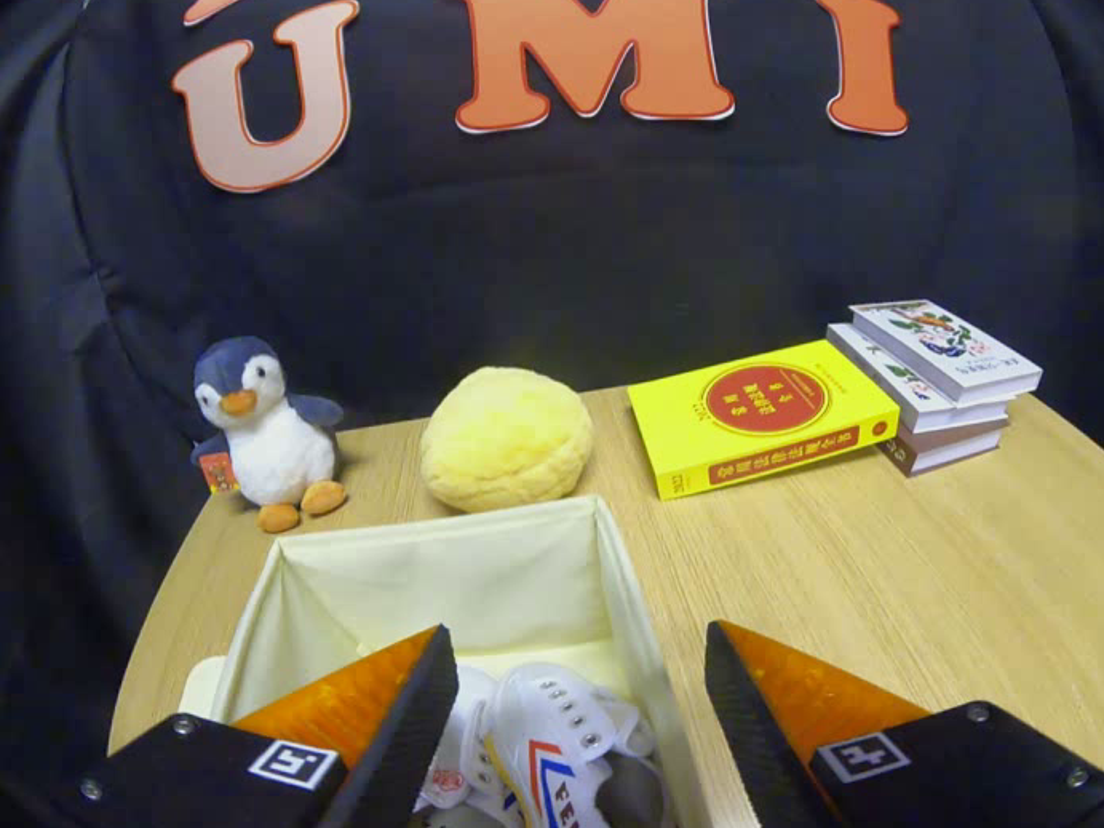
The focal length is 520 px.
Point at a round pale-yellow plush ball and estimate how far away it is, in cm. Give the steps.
Pixel: (505, 440)
Endpoints: (417, 450), (591, 423)
Size in pixels = sqrt((591 - 417)^2 + (450 - 423)^2) = 176 px
Real size: about 16.2 cm
Distance = focal length * real size / size in pixels = 520 * 16.2 / 176 = 47.9 cm
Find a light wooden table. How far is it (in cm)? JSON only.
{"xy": [946, 574], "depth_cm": 34.9}
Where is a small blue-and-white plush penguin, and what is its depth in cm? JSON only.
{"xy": [262, 430], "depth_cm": 47.8}
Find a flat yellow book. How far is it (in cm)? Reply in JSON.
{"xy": [759, 416], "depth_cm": 50.5}
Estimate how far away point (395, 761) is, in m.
0.080
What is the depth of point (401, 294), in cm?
68.7
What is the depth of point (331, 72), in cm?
46.9
